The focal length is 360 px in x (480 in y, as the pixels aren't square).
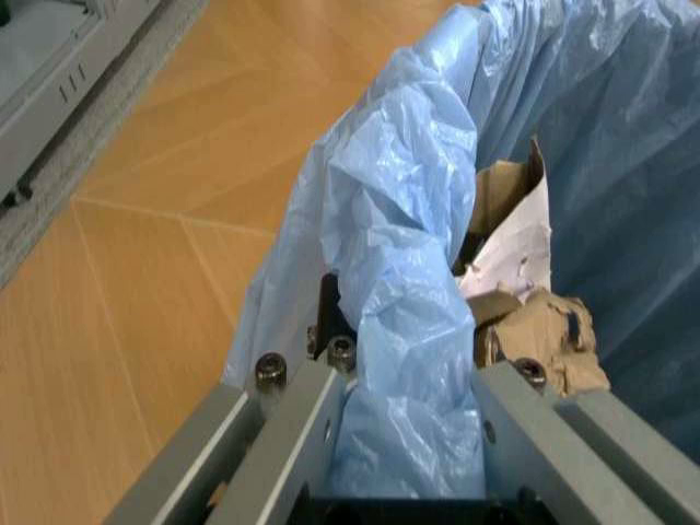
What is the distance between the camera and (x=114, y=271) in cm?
55.6

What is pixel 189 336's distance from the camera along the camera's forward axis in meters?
0.51

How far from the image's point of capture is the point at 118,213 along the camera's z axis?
2.014ft

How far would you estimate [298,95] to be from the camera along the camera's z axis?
0.83 m

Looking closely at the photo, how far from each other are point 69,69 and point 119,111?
98mm

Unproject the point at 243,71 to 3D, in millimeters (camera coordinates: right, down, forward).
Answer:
(-254, -353, 863)

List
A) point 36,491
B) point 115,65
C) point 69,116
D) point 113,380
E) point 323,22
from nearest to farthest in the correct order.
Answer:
1. point 36,491
2. point 113,380
3. point 69,116
4. point 115,65
5. point 323,22

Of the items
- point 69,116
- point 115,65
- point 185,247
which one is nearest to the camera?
point 185,247

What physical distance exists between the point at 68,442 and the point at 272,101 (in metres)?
0.61

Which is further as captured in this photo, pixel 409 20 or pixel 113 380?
pixel 409 20

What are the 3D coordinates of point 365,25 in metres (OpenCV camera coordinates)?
(0.052, -0.520, 1.028)

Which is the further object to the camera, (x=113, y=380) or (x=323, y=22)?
(x=323, y=22)

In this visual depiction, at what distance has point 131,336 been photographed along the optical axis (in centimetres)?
50.3

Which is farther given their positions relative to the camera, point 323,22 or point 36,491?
point 323,22

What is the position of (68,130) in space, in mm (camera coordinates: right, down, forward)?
(-556, -201, 702)

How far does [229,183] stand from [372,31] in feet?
1.96

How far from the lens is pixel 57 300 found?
524 mm

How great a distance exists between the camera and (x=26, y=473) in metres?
0.41

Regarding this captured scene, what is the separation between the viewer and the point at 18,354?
0.48 metres

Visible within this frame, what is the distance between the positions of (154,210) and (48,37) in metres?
0.35

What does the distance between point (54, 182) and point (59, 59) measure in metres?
0.18

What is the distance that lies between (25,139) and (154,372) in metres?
0.41

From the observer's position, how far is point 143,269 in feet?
1.84
